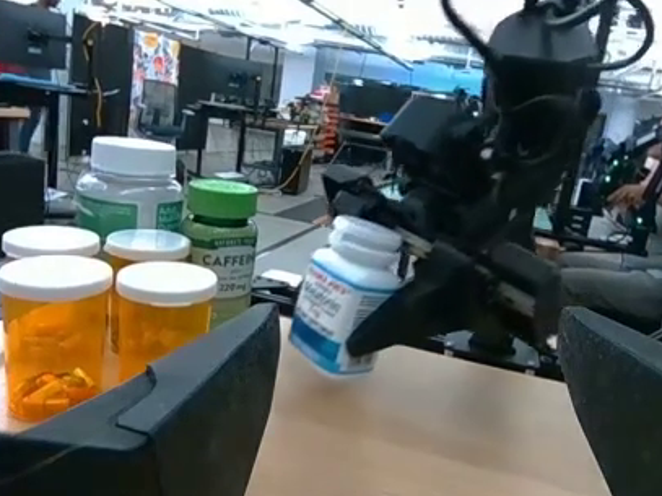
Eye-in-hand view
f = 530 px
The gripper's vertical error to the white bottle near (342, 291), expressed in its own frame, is 7 cm down.
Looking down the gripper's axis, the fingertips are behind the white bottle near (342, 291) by 16 cm.
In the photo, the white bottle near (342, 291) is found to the left of the gripper.
